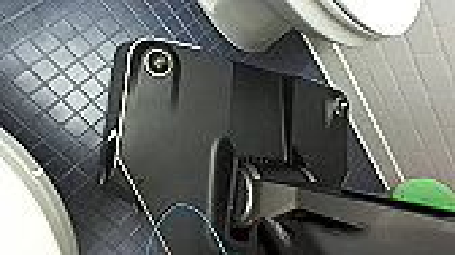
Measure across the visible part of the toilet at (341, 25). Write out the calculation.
Actual size ~ 54.8 cm
Edges: (215, 25), (410, 25)
Apparent size = 410 - 215 = 195 px
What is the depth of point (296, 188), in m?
0.379
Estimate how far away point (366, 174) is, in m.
1.291
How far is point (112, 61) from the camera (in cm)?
69.7
